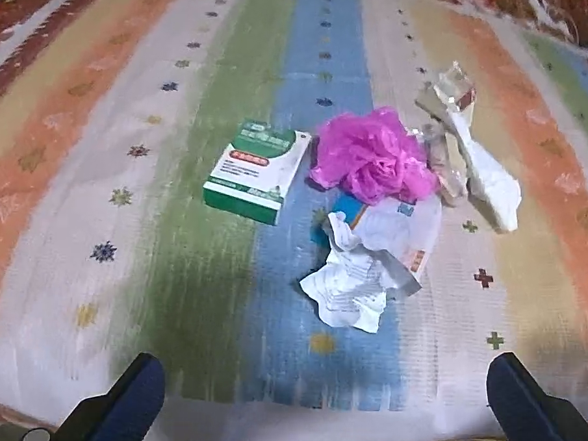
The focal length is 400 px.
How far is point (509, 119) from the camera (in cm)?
51.8
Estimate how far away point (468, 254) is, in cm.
35.7
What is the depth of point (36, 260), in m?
0.286
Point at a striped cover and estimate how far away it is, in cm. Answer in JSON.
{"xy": [39, 239], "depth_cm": 29.6}
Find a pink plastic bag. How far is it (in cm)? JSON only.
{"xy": [368, 154], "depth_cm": 33.2}
